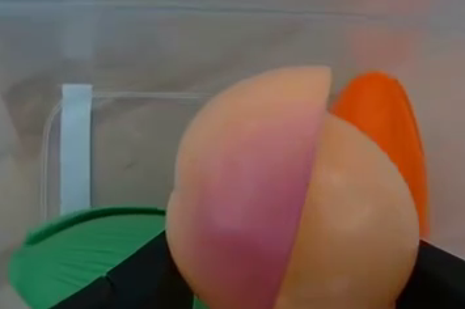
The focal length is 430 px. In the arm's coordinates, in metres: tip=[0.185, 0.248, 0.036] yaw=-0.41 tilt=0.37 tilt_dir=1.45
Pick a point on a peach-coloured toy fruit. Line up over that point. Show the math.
Peach-coloured toy fruit: pixel (279, 206)
Going straight down, the gripper lands at: (282, 245)
Offset right in the picture ≈ 0.001 m
Offset up in the picture ≈ 0.012 m
Picture right, in the arm's axes = (cos(yaw), sin(yaw)) = (cos(-0.41), sin(-0.41)) = (0.917, -0.399)
Picture up, in the arm's axes = (-sin(yaw), cos(yaw)) = (0.399, 0.917)
Move = offset right × picture right + offset up × picture up = 0.001 × (0.917, -0.399) + 0.012 × (0.399, 0.917) = (0.006, 0.011) m
New position = tip + move = (0.185, 0.248) + (0.006, 0.011) = (0.191, 0.259) m
Distance to move = √(0.006² + 0.011²) = 0.013 m
Lined up before the move (within 0.02 m)? 0.013 < 0.02, so yes
